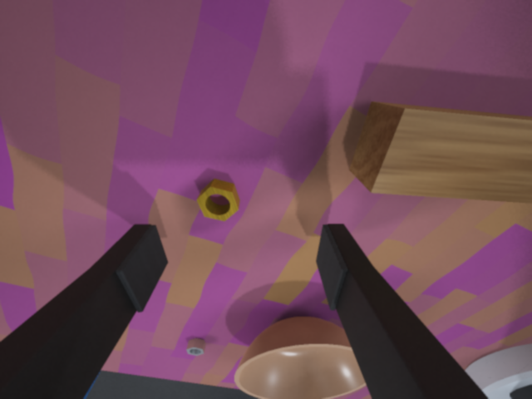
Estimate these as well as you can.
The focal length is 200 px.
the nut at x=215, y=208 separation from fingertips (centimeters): 2
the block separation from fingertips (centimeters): 8
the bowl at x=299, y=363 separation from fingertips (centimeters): 15
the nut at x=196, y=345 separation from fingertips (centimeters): 12
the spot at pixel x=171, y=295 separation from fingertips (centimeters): 8
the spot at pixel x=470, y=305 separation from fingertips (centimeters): 18
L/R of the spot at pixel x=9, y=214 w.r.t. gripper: left
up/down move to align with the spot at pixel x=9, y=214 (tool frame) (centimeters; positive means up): 1
